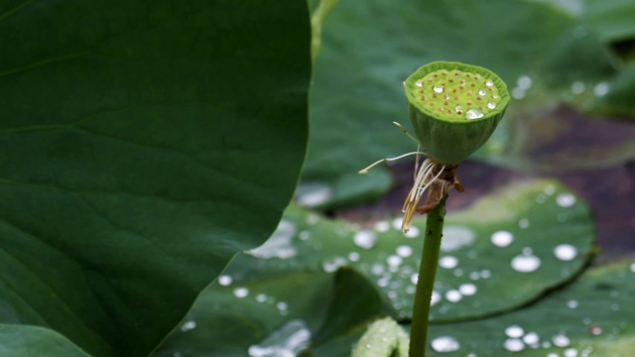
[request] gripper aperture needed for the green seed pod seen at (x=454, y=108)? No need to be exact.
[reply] Approximately 3 in
